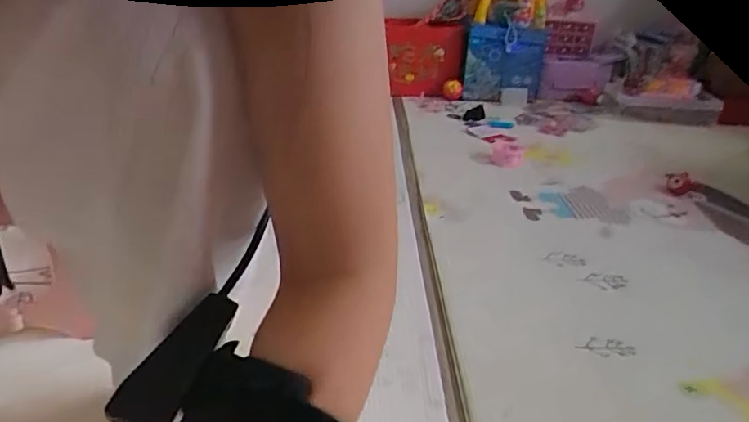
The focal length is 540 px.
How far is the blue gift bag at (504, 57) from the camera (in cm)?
170.6
